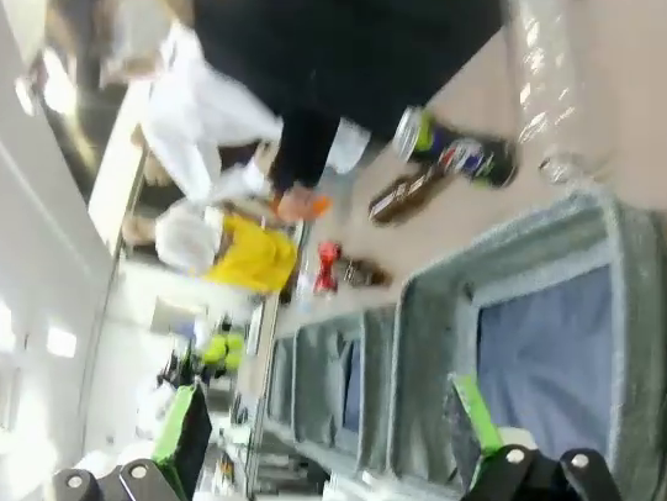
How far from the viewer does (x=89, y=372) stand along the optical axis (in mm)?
4254

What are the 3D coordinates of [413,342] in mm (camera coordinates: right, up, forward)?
(89, -100, 480)

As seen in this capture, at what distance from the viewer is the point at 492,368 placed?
432mm

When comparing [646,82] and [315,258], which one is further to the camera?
[315,258]

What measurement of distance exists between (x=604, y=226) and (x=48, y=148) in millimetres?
3553

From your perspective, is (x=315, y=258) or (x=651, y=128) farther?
(x=315, y=258)

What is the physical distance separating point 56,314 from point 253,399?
86.06 inches

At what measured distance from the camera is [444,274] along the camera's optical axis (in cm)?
46.0

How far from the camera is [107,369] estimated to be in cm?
435.5

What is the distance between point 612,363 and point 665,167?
0.157 m

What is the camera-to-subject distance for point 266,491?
7.755 ft

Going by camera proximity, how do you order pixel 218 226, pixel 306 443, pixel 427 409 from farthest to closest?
pixel 218 226 > pixel 306 443 > pixel 427 409

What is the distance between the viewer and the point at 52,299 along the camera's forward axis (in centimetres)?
333.3

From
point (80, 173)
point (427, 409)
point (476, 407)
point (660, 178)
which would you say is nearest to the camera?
point (476, 407)

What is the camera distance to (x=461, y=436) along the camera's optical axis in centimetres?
11.7

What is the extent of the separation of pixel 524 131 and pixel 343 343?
1.662 feet

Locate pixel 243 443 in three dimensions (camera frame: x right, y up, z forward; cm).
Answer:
(-50.9, -109.9, 235.8)

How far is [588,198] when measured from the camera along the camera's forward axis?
261 millimetres

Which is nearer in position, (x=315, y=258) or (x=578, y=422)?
(x=578, y=422)

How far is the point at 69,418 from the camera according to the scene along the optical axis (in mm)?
3799

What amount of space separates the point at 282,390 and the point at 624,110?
0.987 m

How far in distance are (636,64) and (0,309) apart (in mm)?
3467

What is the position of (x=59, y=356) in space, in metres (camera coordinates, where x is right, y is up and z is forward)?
(-2.558, -0.964, 3.565)
